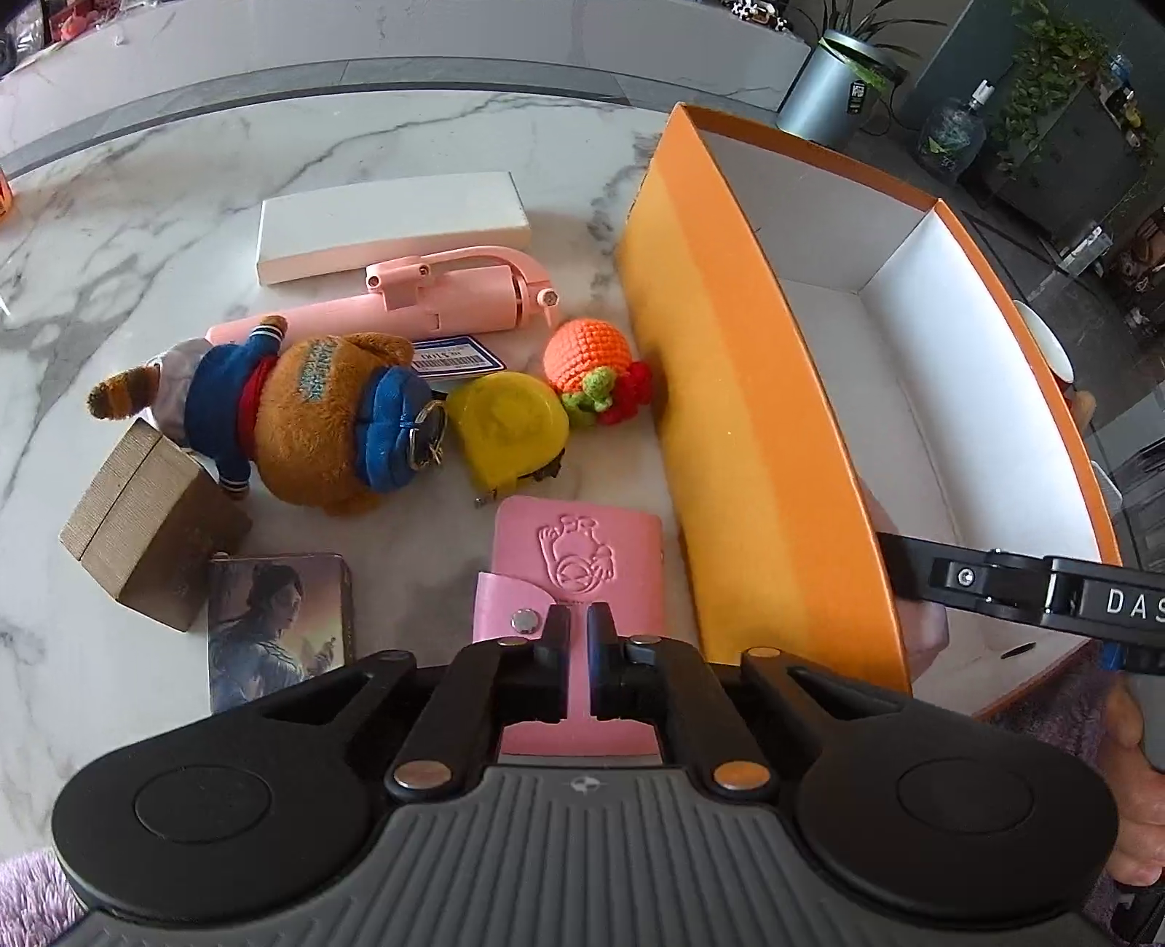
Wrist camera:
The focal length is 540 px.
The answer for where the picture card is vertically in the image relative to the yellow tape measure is down.
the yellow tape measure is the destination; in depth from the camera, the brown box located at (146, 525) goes farther
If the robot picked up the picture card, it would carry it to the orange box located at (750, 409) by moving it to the right in the frame.
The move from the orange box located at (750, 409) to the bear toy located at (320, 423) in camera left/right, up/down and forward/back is 15.4 centimeters to the left, 0.5 centimeters down and 1.0 centimeters back.
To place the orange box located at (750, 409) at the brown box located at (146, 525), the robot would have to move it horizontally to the left in the image.
